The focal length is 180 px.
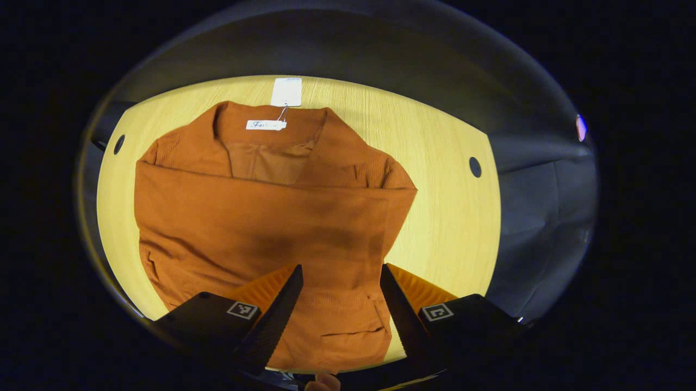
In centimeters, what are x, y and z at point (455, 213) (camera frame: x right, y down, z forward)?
(21.2, 3.0, 28.8)

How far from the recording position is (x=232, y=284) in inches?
7.06

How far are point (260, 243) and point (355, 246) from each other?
126 mm

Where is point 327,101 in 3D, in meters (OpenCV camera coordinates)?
(-0.032, -0.181, 0.240)

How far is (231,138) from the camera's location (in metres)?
0.197

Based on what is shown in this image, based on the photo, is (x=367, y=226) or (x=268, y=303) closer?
(x=268, y=303)

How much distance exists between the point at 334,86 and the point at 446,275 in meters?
0.455

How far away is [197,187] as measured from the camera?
17.8cm

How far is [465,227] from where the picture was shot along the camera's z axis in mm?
293

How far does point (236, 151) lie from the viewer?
0.200 m

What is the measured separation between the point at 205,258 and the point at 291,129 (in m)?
0.248

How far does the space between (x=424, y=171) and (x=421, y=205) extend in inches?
2.67

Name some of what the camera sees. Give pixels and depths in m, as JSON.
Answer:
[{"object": "garment", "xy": [261, 228], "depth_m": 0.200}]

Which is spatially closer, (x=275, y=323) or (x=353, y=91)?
(x=275, y=323)

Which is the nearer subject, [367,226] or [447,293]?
[447,293]

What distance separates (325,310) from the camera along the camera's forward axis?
0.211m

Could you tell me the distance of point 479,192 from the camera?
1.037 ft

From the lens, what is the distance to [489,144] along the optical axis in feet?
1.181
